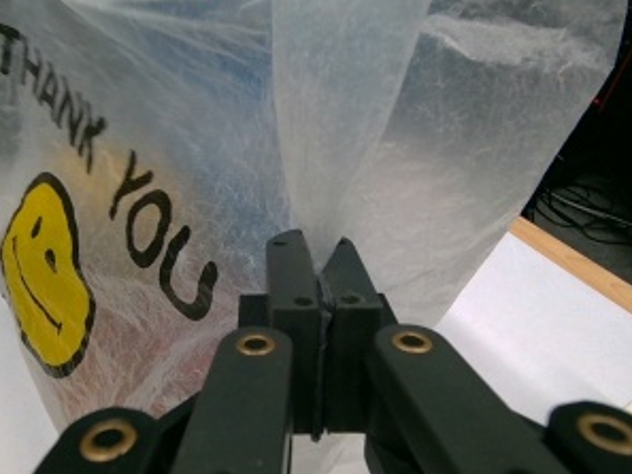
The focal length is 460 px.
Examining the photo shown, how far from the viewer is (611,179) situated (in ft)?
6.162

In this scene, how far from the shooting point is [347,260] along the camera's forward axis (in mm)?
97

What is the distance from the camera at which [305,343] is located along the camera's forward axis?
0.078 metres

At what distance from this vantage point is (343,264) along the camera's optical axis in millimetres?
95

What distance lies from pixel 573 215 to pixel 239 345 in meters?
1.988

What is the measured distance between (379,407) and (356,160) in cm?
7.1

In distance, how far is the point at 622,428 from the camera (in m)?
0.059

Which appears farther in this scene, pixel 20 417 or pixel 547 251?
pixel 547 251

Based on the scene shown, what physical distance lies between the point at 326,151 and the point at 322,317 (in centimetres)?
6.1

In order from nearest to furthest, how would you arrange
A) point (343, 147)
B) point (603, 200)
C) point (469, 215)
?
point (343, 147)
point (469, 215)
point (603, 200)

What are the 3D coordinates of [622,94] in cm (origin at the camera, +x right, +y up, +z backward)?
(108.9, 51.1, -176.8)

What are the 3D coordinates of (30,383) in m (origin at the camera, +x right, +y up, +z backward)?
(-0.171, -0.089, -0.261)

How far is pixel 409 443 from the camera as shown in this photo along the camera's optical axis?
0.059m

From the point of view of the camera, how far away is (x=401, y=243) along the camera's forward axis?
0.144 m

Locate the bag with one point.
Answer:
(169, 173)

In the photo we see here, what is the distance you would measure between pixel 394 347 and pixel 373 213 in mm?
71

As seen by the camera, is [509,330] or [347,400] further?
[509,330]

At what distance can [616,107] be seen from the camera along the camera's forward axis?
179.9 cm
